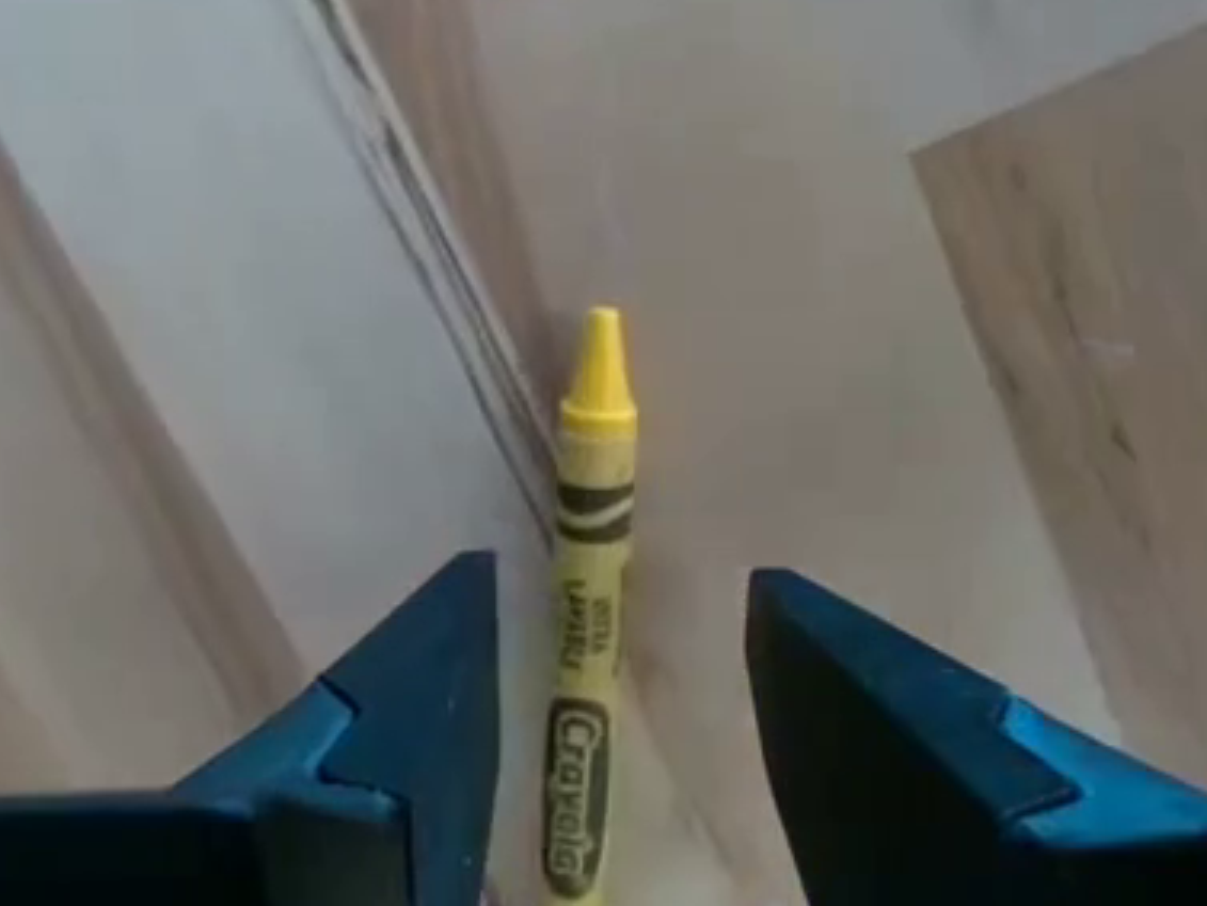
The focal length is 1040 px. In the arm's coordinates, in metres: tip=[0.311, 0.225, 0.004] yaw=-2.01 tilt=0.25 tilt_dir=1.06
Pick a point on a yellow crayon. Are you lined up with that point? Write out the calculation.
Yellow crayon: at (581, 648)
Spot straight below the gripper: (663, 557)
Gap right in the image ≈ -0.008 m
Gap up in the image ≈ -0.011 m
Image right, in the arm's axes = (cos(yaw), sin(yaw)) = (cos(-2.01), sin(-2.01)) = (-0.425, -0.905)
Image up, in the arm's axes = (-sin(yaw), cos(yaw)) = (0.905, -0.425)
Move = gap right * image right + gap up * image up = -0.008 * (-0.425, -0.905) + (-0.011) * (0.905, -0.425) = (-0.007, 0.012) m
Goal = tip + move = (0.311, 0.225) + (-0.007, 0.012) = (0.304, 0.237) m
Length of the move = sqrt((-0.007)^2 + 0.012^2) = 0.014 m
Lined up (within 0.02 m)? 0.014 < 0.02, so yes
